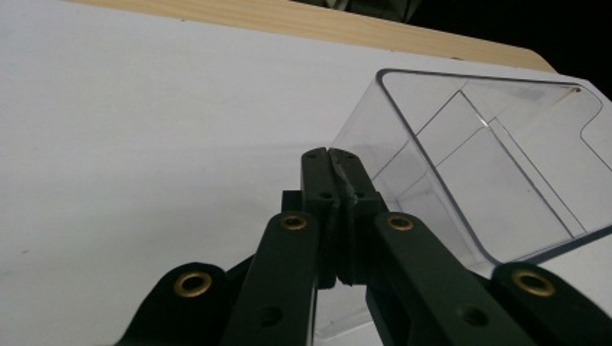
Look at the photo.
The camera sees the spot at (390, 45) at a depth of 352 millimetres.
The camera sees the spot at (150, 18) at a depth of 225 millimetres.
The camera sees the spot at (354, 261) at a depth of 83 millimetres.
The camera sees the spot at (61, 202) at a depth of 139 millimetres.
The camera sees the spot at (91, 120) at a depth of 166 millimetres.
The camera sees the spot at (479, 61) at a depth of 419 millimetres.
